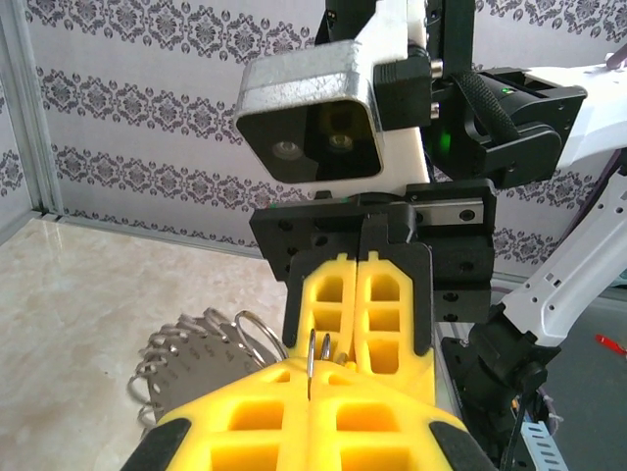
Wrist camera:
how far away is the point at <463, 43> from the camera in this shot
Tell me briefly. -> From where the picture was taken, the point at <463, 43> is about 19.4cm away.
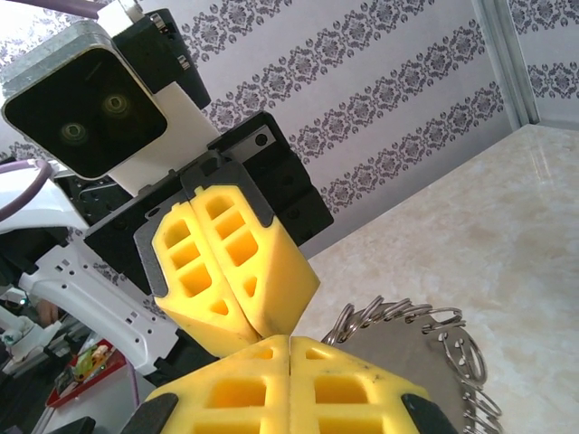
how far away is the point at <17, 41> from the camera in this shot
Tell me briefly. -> From where the picture was taken, the point at <17, 41> is about 59.7cm away.
